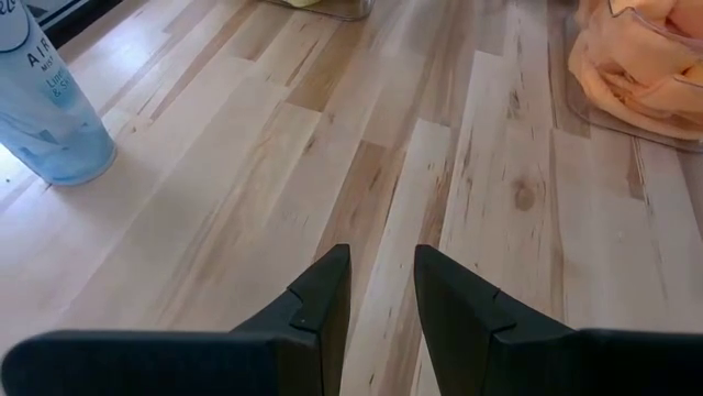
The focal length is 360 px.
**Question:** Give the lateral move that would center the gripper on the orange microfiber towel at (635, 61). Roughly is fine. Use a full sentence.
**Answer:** The horizontal offset in the image from the tool tip to the orange microfiber towel at (635, 61) is 26 centimeters right.

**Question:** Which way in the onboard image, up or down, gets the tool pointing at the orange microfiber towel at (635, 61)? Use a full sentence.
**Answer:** To line up on the orange microfiber towel at (635, 61), the camera view shows the gripper should go up.

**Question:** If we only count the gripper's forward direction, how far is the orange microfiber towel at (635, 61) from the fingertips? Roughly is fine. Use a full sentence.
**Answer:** The orange microfiber towel at (635, 61) lies ahead of the gripper tips, along the gripper axis, by 26 centimeters.

